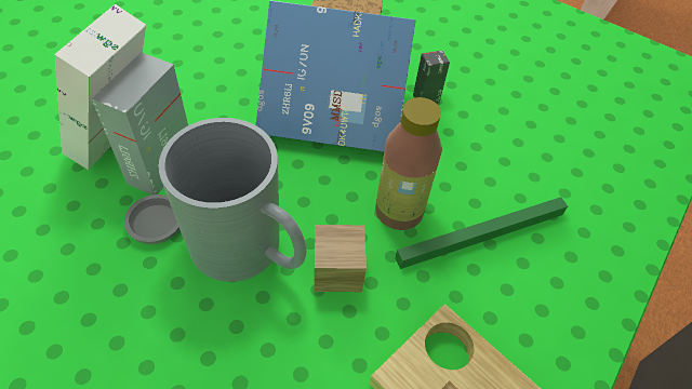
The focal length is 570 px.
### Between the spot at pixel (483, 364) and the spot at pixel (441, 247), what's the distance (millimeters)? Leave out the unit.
110

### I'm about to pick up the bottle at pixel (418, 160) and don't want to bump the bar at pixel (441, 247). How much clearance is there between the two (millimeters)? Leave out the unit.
24

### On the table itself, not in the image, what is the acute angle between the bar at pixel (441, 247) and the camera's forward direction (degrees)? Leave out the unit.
64

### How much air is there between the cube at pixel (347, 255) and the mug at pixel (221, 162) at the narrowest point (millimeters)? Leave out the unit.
9

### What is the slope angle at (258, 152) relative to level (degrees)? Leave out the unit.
89

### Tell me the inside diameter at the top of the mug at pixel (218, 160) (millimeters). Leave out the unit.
79

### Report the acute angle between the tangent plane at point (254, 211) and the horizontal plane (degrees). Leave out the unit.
89

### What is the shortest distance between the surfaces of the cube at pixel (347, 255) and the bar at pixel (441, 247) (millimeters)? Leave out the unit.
31

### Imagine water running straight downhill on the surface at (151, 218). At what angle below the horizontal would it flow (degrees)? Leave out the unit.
0

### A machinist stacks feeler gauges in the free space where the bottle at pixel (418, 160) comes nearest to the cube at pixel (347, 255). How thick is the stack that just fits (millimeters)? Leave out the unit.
37

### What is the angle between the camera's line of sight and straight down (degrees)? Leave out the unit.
36

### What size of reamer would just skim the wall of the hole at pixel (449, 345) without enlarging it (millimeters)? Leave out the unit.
39

